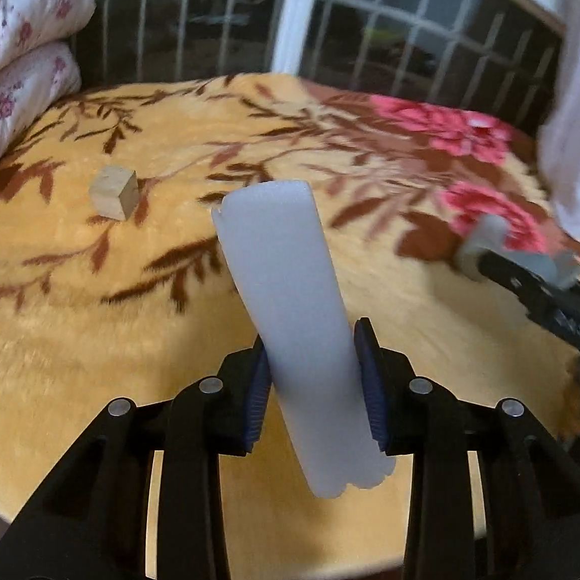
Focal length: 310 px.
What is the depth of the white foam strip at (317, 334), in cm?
10.9
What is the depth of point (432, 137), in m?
0.543
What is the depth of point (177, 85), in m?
0.490
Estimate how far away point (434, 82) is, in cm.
68.9
